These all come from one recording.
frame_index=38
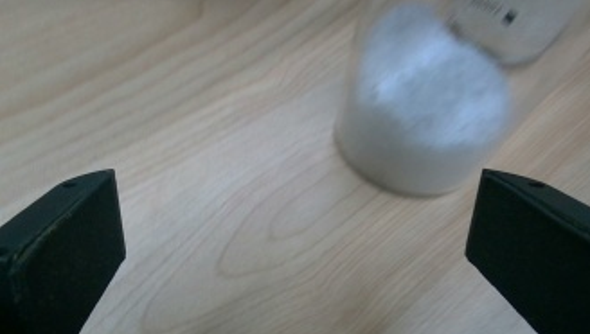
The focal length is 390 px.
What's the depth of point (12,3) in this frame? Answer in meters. 0.30 m
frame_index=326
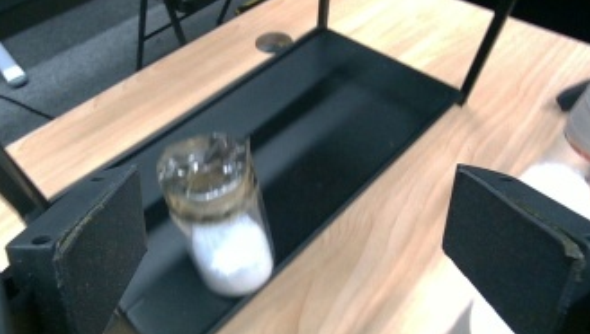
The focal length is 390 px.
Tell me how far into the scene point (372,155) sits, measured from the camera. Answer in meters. 0.38 m
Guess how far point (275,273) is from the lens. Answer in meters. 0.30 m
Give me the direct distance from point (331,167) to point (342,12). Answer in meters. 0.30 m
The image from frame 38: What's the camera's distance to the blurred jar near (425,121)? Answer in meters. 0.20 m
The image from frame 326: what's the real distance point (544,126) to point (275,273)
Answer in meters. 0.31 m
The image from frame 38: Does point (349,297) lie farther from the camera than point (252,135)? no
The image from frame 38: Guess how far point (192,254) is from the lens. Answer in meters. 0.21 m
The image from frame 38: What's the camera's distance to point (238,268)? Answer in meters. 0.21 m
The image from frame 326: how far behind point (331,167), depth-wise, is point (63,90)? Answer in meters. 1.30 m
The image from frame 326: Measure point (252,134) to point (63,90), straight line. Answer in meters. 1.64 m
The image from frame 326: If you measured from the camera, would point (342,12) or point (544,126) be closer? point (544,126)
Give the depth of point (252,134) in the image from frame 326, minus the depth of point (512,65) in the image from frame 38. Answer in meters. 0.20 m
